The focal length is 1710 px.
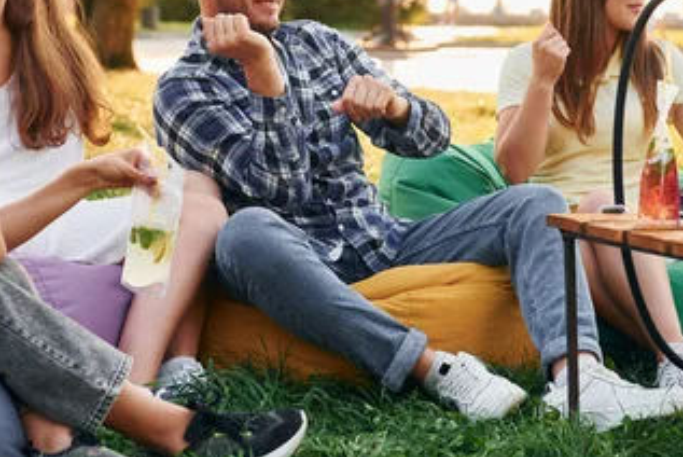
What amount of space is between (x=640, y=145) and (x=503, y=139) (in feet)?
1.50

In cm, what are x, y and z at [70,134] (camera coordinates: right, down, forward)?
(-68, -24, 429)

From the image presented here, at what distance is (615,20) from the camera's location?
4713 mm

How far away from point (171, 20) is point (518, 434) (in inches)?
1422

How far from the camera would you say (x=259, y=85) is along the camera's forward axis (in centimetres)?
425

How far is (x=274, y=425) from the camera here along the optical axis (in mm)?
3498

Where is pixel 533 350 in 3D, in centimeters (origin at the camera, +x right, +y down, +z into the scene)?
(49, 31, 440)

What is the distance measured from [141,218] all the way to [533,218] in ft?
3.30

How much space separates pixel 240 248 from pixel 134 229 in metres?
0.41

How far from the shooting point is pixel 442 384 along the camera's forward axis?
12.9 feet

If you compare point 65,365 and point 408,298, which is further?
point 408,298

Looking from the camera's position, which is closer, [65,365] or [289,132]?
[65,365]

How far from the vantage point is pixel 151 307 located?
422 centimetres

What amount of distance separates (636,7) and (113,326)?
1.69m

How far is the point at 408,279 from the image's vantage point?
434 centimetres

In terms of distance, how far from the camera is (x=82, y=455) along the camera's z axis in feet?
10.7

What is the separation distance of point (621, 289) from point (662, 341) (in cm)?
56

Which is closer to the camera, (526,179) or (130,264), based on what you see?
(130,264)

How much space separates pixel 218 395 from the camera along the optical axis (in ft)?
13.2

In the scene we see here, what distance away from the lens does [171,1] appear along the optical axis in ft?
125

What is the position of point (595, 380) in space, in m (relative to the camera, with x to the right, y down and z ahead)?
(0.56, 0.34, 3.79)
